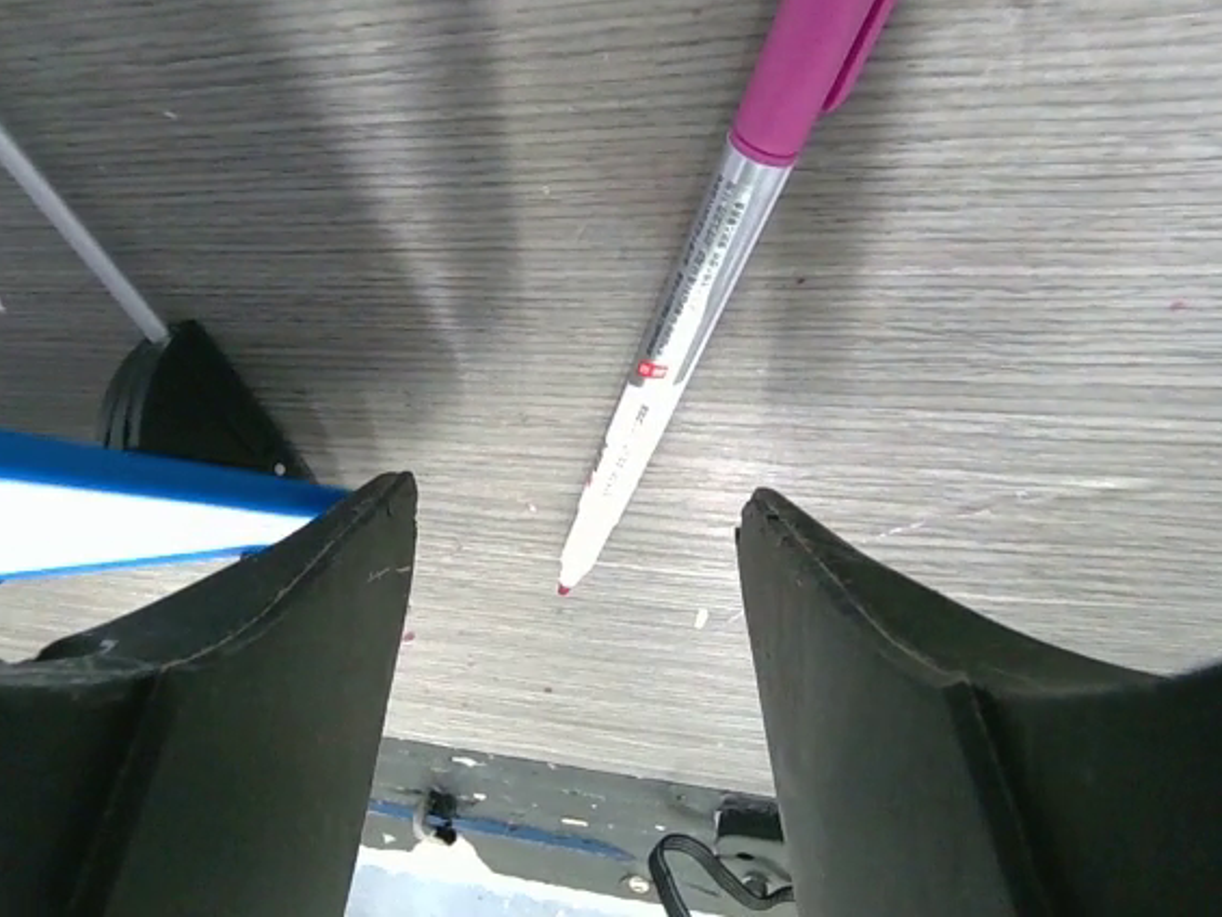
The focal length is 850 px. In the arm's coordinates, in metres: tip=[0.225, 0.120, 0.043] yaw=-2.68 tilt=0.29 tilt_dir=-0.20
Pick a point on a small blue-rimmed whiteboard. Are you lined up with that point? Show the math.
Small blue-rimmed whiteboard: pixel (98, 500)
Spot straight below the gripper: (613, 385)
Gap right in the picture ≈ -0.055 m
Gap up in the picture ≈ 0.027 m (measured in the arm's xy plane; from this camera angle, the point appears below the landing spot)
Picture right, in the arm's axes = (cos(yaw), sin(yaw)) = (cos(-2.68), sin(-2.68)) = (-0.895, -0.445)
Picture up, in the arm's axes = (-sin(yaw), cos(yaw)) = (0.445, -0.895)
Move = gap right * picture right + gap up * picture up = -0.055 * (-0.895, -0.445) + 0.027 * (0.445, -0.895) = (0.061, 0.000) m
New position = tip + move = (0.225, 0.120) + (0.061, 0.000) = (0.286, 0.120) m
Distance to move = sqrt(0.061^2 + 0.000^2) = 0.061 m
Lined up (within 0.02 m)? 0.061 >= 0.02, so no
